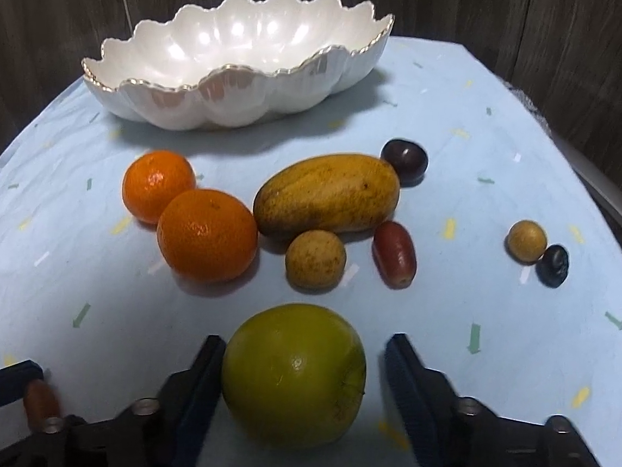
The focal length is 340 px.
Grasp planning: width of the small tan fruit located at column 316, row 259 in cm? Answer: 2.7 cm
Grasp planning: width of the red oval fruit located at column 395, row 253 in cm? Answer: 2.0 cm
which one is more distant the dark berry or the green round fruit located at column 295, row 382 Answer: the dark berry
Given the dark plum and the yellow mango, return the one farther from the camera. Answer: the dark plum
